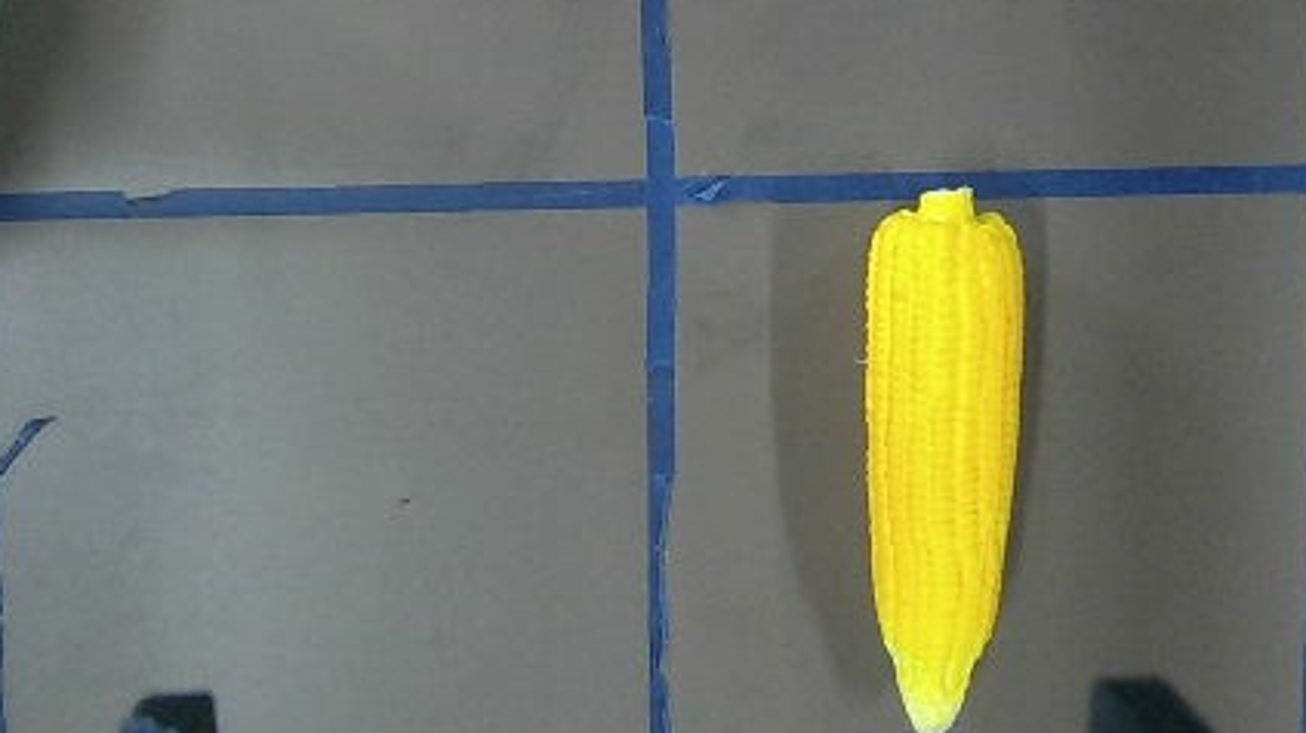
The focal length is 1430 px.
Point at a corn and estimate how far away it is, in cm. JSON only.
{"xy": [947, 275], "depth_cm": 46.1}
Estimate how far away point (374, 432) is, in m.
0.509
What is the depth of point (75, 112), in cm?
50.1
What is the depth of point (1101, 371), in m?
0.506
